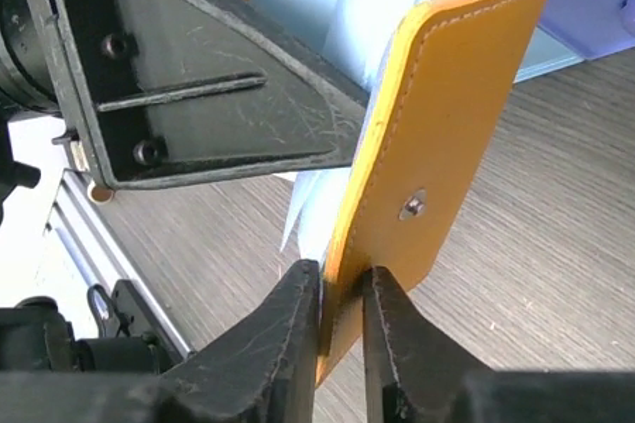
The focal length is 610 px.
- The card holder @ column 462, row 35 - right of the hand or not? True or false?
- True
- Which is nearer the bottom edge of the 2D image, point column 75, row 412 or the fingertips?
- Point column 75, row 412
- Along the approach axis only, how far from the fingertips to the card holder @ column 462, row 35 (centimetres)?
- 1.1cm
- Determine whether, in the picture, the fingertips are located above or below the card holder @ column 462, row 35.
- Below
